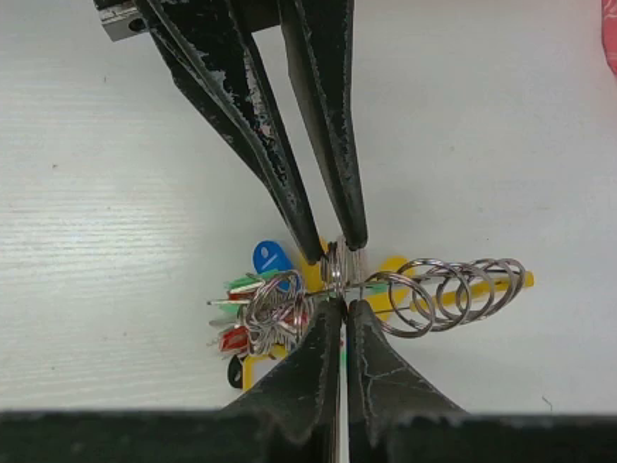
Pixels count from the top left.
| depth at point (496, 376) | 31.5 cm |
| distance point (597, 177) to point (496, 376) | 15.5 cm |
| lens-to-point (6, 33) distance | 32.9 cm |
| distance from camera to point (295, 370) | 9.5 cm |
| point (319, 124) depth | 13.9 cm |
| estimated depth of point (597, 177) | 35.8 cm |
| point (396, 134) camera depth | 34.5 cm |
